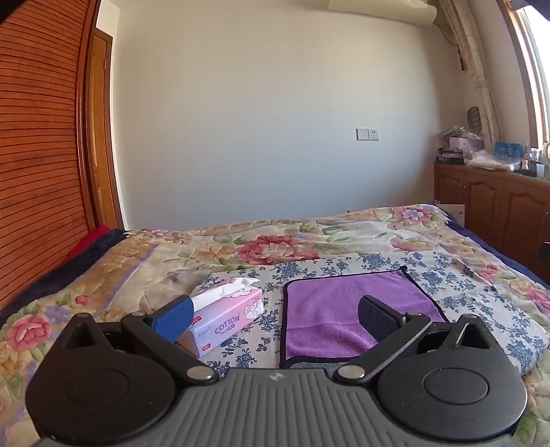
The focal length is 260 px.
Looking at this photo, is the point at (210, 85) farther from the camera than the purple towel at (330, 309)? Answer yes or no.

yes

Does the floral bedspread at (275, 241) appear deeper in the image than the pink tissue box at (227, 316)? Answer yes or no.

yes

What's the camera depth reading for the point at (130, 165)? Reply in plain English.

Roughly 1712mm from the viewpoint.

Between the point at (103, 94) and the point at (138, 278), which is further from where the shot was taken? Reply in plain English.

It would be the point at (103, 94).

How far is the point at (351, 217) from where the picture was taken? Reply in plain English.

Somewhere near 1062mm.

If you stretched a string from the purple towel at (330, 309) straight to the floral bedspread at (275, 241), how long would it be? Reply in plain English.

That's roughly 496mm.

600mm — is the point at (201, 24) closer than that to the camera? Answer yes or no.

no

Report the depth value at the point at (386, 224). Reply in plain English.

Maybe 977mm.

